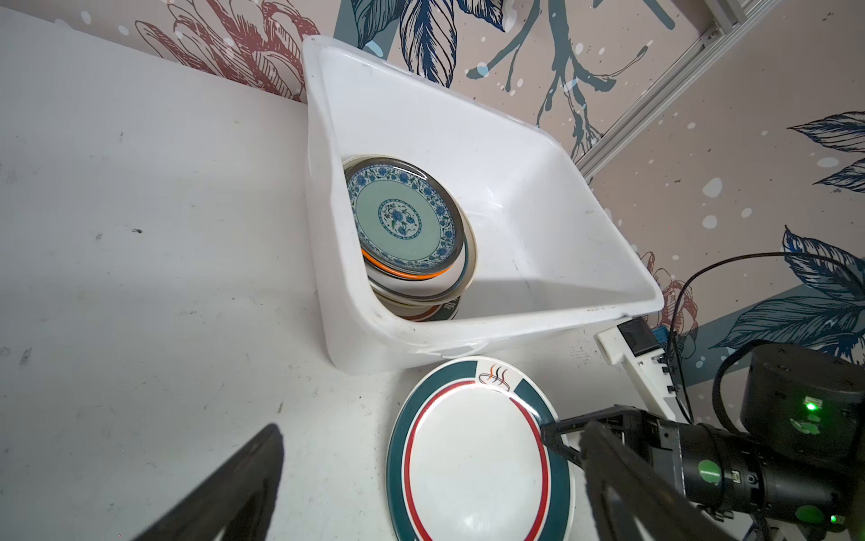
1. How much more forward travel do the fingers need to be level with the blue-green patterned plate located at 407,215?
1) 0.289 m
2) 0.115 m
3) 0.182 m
1) 0.289 m
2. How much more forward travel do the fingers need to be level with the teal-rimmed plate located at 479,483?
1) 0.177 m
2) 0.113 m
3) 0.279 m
2) 0.113 m
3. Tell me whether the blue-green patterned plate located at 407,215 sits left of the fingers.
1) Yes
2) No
1) Yes
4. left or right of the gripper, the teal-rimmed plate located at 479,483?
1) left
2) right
2) right
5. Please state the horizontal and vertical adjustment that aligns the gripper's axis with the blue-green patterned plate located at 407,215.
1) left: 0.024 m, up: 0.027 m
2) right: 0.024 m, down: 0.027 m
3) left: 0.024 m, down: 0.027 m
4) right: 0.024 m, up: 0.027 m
3) left: 0.024 m, down: 0.027 m
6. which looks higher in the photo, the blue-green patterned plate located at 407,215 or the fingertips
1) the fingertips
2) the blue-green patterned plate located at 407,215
2) the blue-green patterned plate located at 407,215
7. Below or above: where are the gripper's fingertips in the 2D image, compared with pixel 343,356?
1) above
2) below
2) below
